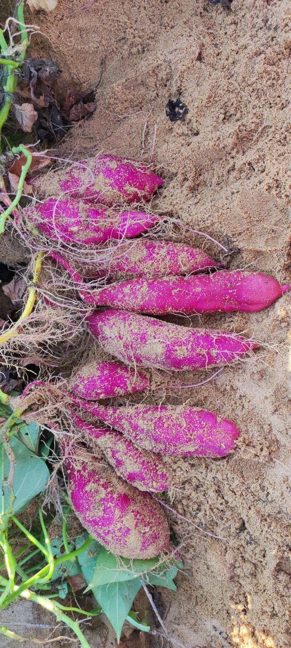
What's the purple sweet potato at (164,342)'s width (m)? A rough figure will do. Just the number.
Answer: 0.05
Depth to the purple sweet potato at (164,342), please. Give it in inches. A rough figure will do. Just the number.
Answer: 19
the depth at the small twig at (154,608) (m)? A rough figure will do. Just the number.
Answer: 0.50
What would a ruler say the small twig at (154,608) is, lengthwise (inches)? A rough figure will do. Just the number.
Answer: 3
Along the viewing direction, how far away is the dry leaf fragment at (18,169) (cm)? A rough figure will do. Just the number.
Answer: 51
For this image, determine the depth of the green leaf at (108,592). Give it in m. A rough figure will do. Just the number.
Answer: 0.49
